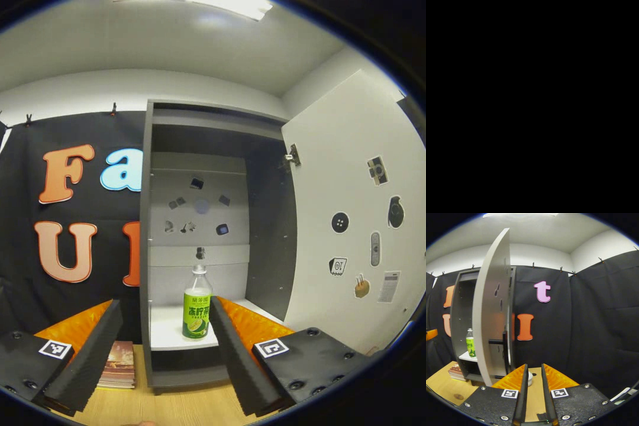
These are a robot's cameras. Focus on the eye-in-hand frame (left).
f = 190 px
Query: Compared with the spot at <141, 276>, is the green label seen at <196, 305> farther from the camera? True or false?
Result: True
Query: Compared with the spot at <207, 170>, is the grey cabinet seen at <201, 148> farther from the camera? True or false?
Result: False
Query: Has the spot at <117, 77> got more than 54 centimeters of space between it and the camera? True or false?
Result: True
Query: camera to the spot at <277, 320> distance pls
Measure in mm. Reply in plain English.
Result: The distance between the lens and the spot at <277, 320> is 432 millimeters.
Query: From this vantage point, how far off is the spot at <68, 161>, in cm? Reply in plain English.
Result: The camera sees the spot at <68, 161> at a depth of 67 centimeters.
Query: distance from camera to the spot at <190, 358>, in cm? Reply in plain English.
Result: The distance from the camera to the spot at <190, 358> is 40 centimeters.
